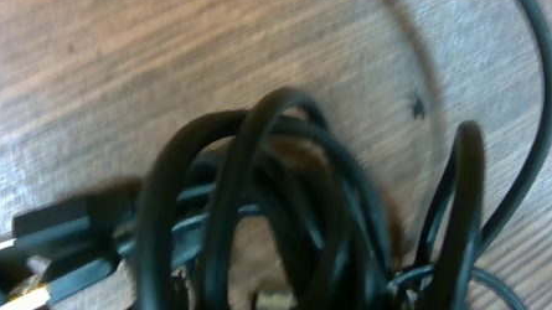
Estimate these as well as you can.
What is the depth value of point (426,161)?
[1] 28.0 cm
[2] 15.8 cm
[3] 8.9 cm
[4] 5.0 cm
[2]
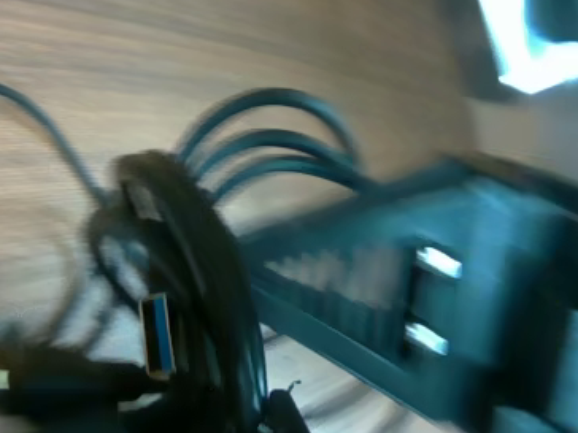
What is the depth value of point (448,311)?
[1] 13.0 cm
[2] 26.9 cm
[1]
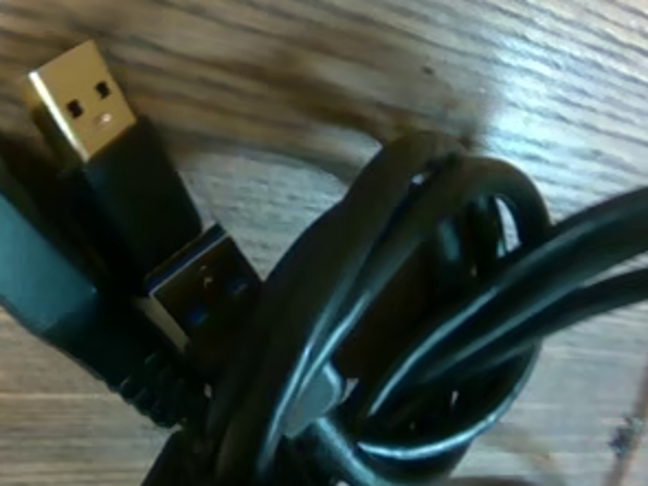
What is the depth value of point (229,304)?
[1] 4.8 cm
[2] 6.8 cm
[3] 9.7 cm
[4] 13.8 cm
[3]
